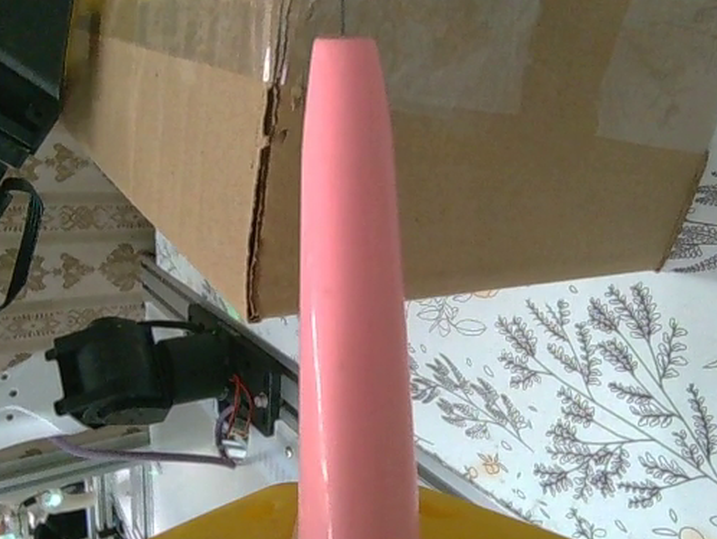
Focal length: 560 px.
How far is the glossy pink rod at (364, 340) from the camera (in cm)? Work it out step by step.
Real span ≈ 1.0 cm
Edge pixels: (301, 340), (405, 340)
Apparent span = 405 - 301 = 104 px
Distance = focal length × real span / apparent span = 560 × 1.0 / 104 = 5.4 cm
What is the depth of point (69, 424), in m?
0.449
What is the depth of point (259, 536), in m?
0.072
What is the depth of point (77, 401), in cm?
43.4
